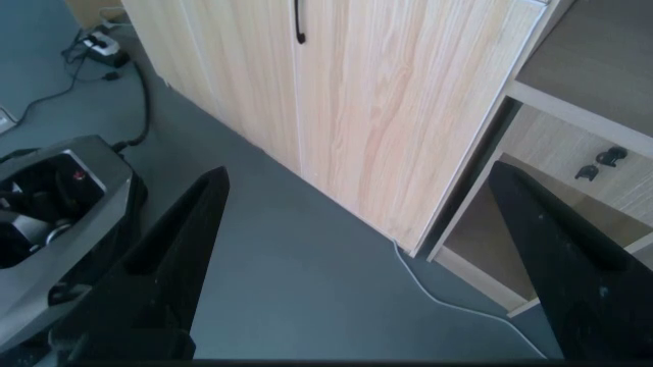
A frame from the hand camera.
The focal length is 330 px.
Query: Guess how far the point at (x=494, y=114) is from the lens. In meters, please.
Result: around 0.567m
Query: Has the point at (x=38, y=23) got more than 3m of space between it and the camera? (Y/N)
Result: N
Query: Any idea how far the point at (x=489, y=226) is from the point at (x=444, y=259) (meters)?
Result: around 0.168m
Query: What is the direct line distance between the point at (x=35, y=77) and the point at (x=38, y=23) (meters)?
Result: around 0.429m
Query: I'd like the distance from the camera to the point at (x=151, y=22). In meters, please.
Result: around 1.070m
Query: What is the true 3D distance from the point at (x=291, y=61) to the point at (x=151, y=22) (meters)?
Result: around 0.619m
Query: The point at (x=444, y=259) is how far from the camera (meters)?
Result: around 1.035m
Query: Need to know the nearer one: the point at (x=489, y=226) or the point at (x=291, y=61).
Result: the point at (x=291, y=61)
